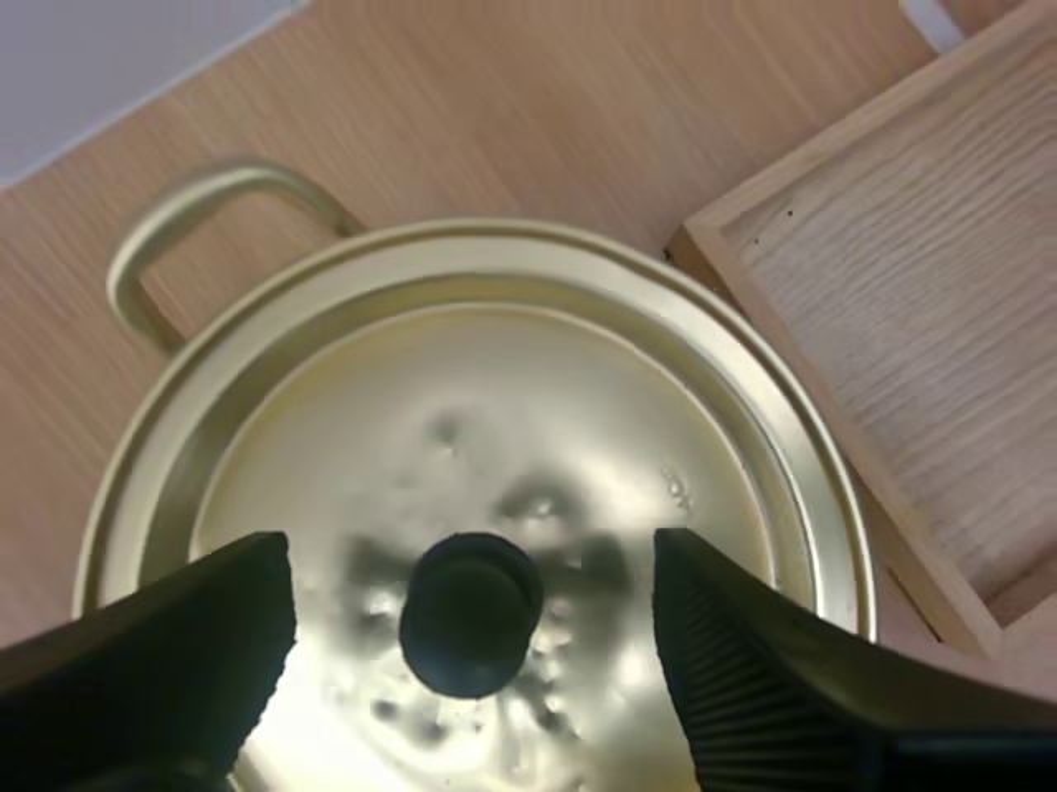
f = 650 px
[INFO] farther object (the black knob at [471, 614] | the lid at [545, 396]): lid
